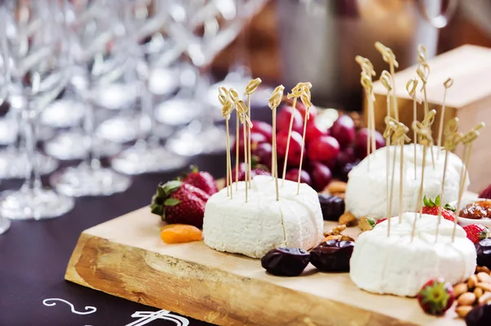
### What depth does the camera see the red strawberry at [179, 203] at?
(A) 2349 millimetres (B) 1211 millimetres
(B)

### At what distance from the camera does the dark date fruit at [286, 261] appear?
(A) 586 millimetres (B) 1065 millimetres (C) 177 millimetres (D) 323 millimetres
(B)

### distance camera the decorative bamboo skewer at [425, 142]
(A) 507 millimetres (B) 244 millimetres (C) 1057 millimetres (D) 117 millimetres
(C)

